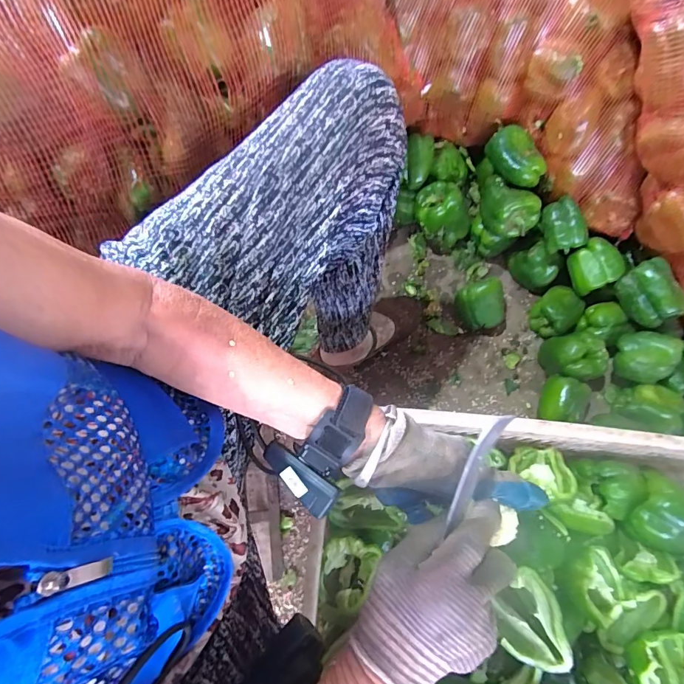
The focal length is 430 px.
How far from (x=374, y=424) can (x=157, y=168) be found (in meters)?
0.446

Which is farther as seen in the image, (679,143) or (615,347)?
(615,347)

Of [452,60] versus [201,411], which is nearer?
[201,411]

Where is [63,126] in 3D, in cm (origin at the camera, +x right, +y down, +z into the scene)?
(-31.0, -23.3, 50.5)

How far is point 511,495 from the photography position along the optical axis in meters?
0.310

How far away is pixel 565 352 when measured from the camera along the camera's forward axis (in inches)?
28.70

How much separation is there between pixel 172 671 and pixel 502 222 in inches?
30.15

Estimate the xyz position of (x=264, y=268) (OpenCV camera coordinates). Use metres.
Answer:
(-0.071, -0.064, 0.400)

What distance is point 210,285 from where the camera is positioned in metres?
0.390

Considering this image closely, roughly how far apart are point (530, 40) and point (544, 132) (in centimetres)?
13.3

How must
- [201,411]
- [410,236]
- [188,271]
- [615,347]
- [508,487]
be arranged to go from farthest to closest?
[410,236] → [615,347] → [188,271] → [201,411] → [508,487]

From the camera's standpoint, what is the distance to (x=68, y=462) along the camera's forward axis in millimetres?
199

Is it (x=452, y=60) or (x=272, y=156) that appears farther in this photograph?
(x=452, y=60)

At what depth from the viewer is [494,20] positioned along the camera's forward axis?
0.749 metres

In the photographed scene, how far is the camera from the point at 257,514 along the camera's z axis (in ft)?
2.164

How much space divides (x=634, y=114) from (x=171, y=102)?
2.248 feet

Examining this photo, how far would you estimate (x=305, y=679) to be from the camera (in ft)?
0.888

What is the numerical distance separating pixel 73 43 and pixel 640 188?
80.7cm

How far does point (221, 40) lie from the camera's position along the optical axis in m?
0.552

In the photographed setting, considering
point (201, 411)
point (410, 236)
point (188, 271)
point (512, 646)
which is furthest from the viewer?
point (410, 236)

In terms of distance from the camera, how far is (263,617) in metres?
0.328

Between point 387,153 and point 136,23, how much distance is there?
0.343 meters

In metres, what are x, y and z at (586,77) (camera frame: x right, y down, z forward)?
(0.377, -0.401, 0.717)
